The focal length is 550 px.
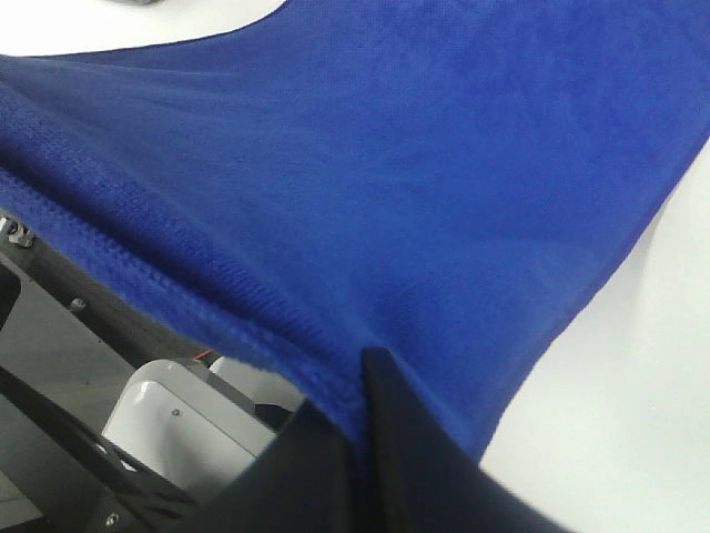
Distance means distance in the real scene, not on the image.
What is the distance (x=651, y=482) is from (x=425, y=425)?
334 mm

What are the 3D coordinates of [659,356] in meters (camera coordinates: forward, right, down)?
(0.357, 0.194, 0.070)

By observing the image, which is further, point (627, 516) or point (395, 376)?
point (627, 516)

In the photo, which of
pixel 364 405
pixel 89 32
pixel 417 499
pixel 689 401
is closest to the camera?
pixel 417 499

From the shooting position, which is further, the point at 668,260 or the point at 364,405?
the point at 668,260

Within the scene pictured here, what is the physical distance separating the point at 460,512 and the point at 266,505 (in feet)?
0.073

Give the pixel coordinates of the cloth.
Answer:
[422, 166]

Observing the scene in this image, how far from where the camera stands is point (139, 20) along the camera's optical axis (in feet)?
1.923

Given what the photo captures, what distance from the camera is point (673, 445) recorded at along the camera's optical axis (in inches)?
13.62

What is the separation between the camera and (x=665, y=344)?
357 mm

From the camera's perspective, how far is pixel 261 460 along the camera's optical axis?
0.077m

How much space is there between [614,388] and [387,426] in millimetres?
328

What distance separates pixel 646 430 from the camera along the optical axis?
353mm

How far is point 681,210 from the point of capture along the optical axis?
14.43 inches

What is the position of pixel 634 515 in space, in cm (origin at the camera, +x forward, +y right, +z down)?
(34.7, 17.3, 16.6)

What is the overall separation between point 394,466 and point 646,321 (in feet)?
1.123

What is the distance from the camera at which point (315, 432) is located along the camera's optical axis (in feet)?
0.274

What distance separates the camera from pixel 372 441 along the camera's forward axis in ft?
0.290
